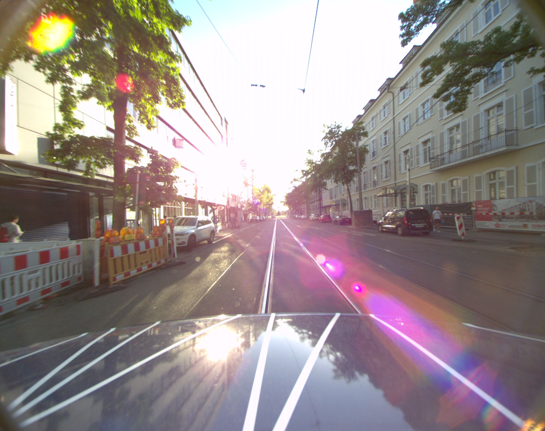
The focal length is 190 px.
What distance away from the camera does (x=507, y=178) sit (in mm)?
11335

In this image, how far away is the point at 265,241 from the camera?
12386 mm

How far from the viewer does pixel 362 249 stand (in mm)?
8573

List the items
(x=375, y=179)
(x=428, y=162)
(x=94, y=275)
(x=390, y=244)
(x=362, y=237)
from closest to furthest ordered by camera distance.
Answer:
(x=94, y=275)
(x=390, y=244)
(x=362, y=237)
(x=428, y=162)
(x=375, y=179)

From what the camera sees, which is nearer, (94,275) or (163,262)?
(94,275)

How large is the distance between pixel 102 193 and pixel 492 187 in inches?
886

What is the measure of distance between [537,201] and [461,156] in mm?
5753

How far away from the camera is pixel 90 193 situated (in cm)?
923

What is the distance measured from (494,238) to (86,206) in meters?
21.3

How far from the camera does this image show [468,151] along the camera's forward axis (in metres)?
13.5

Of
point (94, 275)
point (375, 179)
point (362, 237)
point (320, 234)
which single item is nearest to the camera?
point (94, 275)

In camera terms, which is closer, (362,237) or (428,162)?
(362,237)

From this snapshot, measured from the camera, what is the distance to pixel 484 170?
1261 cm

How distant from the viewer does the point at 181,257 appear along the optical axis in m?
8.61

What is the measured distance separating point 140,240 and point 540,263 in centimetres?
1184

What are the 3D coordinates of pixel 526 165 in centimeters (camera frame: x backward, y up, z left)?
(-1044, 283, -1378)

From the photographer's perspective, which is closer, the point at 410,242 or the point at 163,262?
the point at 163,262

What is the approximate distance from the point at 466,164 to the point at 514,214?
4993mm

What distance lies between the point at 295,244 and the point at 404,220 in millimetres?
7545

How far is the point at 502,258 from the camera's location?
21.2 ft

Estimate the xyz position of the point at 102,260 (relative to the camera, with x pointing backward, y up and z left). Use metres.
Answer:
(-4.17, -0.93, 3.71)

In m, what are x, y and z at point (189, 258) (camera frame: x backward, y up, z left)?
(-8.41, -1.77, 3.68)

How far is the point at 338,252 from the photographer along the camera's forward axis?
26.2 feet
